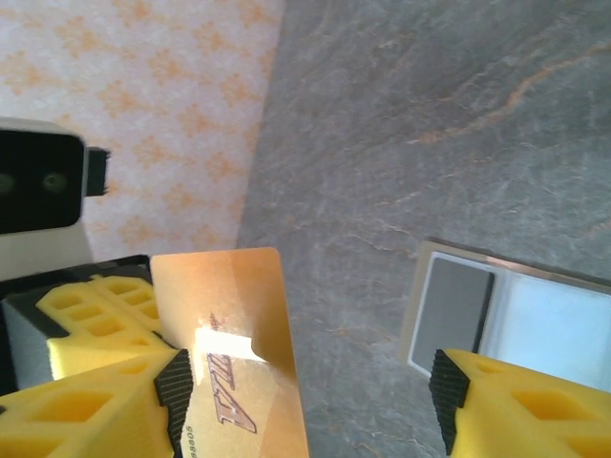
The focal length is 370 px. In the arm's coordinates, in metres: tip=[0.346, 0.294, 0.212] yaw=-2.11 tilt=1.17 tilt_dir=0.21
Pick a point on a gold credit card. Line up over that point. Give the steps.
Gold credit card: pixel (239, 343)
Going straight down, the gripper lands at: (310, 366)
Error right in the picture ≈ -0.016 m
Error up in the picture ≈ 0.005 m
Picture right, in the arm's axes = (cos(yaw), sin(yaw)) = (cos(-2.11), sin(-2.11)) = (-0.513, -0.858)
Picture up, in the arm's axes = (-sin(yaw), cos(yaw)) = (0.858, -0.513)
Move = error right * picture right + error up * picture up = -0.016 * (-0.513, -0.858) + 0.005 * (0.858, -0.513) = (0.012, 0.011) m
Goal = tip + move = (0.346, 0.294) + (0.012, 0.011) = (0.358, 0.305) m
Distance to move = sqrt(0.012^2 + 0.011^2) = 0.016 m
Lined up before the move (within 0.02 m)? 0.016 < 0.02, so yes
